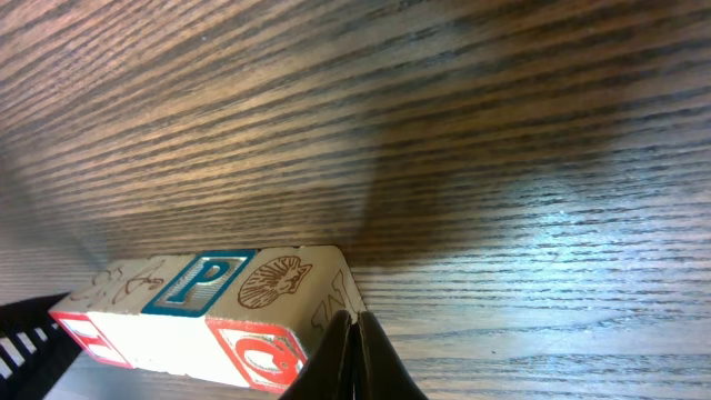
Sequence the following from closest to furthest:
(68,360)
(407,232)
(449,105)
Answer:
(449,105)
(407,232)
(68,360)

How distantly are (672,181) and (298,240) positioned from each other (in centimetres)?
9.0

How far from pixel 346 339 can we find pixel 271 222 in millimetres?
47

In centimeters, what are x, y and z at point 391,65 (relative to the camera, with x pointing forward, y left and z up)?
(7.3, -0.8, 2.7)

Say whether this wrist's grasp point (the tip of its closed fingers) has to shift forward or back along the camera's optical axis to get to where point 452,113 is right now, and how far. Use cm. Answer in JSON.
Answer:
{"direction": "back", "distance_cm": 2.1}

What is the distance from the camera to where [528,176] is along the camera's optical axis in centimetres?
7.5

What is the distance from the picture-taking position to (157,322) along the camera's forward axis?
0.351 feet

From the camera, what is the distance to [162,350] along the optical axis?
115mm

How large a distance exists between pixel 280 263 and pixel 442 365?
6.3 cm

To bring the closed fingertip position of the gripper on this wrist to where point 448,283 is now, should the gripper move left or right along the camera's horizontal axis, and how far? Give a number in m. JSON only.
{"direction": "right", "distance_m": 0.027}

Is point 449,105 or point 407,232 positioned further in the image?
point 407,232

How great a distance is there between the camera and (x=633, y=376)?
0.093 meters

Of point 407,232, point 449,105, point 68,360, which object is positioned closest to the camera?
point 449,105

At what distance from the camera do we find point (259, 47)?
0.267 feet

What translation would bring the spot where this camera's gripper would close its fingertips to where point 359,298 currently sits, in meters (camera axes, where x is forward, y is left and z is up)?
(0.018, -0.002, 0.004)

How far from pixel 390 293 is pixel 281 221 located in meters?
0.040

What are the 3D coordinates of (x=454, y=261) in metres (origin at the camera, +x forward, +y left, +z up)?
(0.094, -0.027, -0.017)

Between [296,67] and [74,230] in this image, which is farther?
[74,230]

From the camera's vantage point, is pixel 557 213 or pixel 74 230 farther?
pixel 74 230

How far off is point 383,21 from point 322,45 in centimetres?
1.4

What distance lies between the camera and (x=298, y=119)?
0.288 feet

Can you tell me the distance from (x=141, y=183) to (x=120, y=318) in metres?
0.045

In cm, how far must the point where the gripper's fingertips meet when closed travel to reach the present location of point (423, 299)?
2.4

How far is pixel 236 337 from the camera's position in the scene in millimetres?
94

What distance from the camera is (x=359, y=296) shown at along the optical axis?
113 millimetres

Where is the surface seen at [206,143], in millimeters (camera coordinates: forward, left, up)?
(103, 42, 16)

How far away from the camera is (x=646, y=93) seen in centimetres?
6.1
